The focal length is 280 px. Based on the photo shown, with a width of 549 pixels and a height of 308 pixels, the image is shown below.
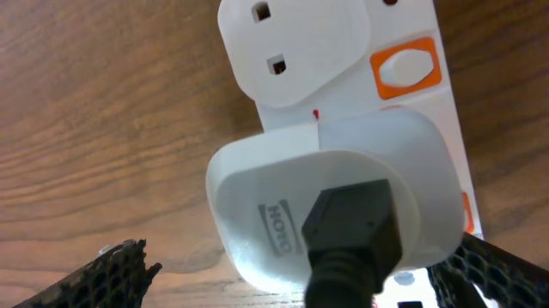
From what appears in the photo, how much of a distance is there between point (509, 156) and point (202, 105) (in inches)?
5.26

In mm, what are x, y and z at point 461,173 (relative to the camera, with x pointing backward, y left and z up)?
(-96, -64, -7)

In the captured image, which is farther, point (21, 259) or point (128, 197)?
point (21, 259)

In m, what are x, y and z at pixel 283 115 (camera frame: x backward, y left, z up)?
(-0.101, -0.003, 0.014)

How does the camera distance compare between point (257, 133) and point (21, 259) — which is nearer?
point (257, 133)

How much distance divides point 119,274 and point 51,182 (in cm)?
14.7

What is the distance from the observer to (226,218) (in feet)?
0.272

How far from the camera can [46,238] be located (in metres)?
0.195

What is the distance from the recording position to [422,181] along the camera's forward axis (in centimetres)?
6.4

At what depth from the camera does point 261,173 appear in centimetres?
7.3

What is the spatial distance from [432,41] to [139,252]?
0.381 ft

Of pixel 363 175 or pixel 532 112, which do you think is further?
pixel 532 112

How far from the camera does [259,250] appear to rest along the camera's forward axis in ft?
0.266

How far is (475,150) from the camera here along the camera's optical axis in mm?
110

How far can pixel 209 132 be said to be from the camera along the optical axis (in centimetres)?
14.2

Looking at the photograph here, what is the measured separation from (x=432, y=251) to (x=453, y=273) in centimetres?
1.5

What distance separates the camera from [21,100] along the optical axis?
0.172m

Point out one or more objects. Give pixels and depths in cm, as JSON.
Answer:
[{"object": "white adapter", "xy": [258, 193], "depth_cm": 7.5}, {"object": "orange switch", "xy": [408, 69], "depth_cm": 8.9}, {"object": "socket", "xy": [404, 34], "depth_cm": 8.7}]
